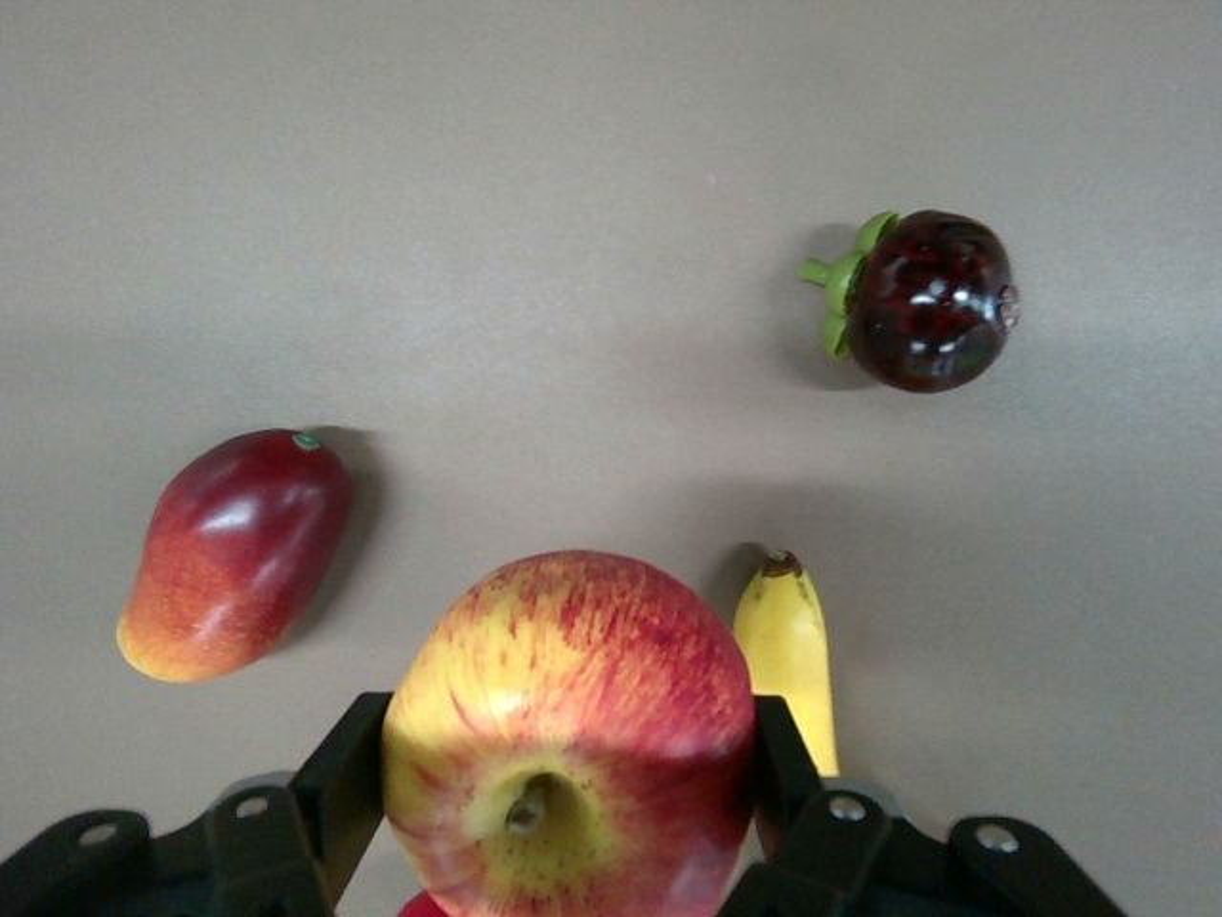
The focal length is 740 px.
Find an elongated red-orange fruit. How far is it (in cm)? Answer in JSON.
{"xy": [233, 551], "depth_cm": 26.8}
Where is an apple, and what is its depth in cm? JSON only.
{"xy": [569, 736], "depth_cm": 12.0}
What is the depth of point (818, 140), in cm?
28.2
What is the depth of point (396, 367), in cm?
30.9
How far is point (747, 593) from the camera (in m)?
0.293
